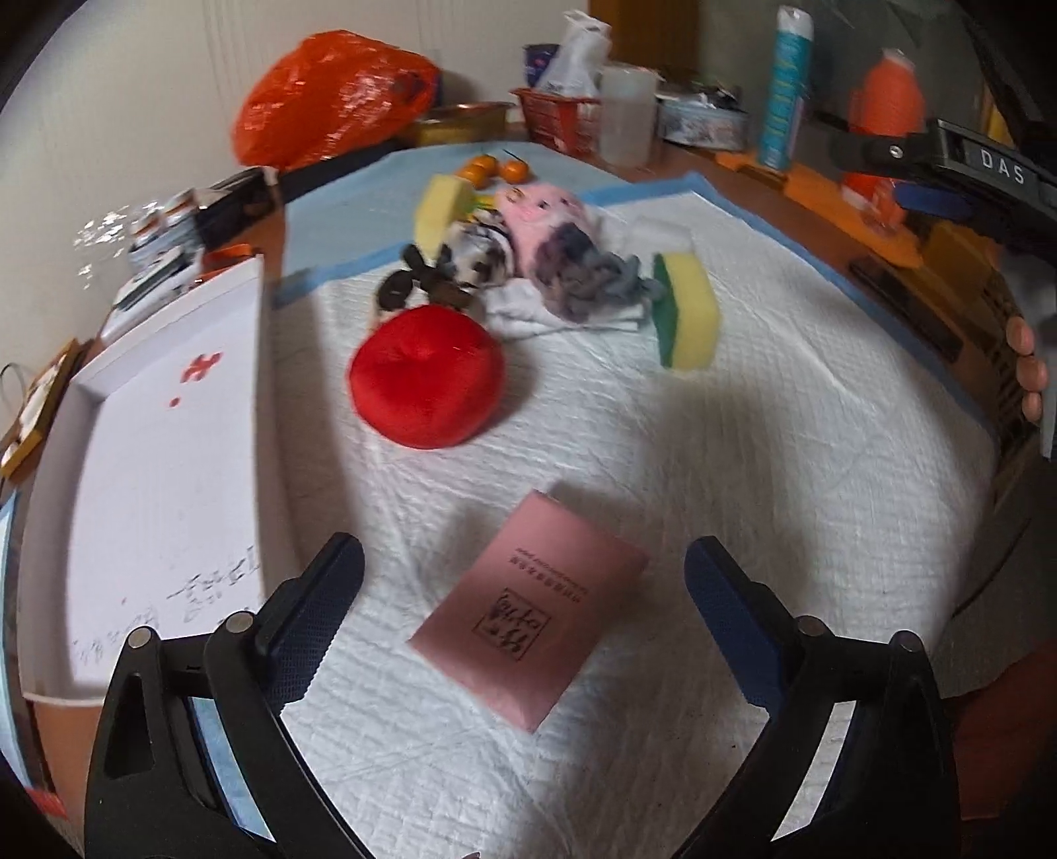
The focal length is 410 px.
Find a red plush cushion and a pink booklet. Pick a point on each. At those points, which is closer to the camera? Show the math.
Red plush cushion: pixel (427, 377), depth ≈ 16.8 cm
Pink booklet: pixel (529, 622), depth ≈ 11.0 cm
Comparison: 11.0 < 16.8
Closer: pink booklet
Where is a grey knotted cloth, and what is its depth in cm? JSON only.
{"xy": [588, 285], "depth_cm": 18.5}
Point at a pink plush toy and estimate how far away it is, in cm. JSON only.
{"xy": [542, 212], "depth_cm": 22.5}
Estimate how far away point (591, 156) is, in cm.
48.9
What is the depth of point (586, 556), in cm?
12.1
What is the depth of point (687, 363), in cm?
21.7
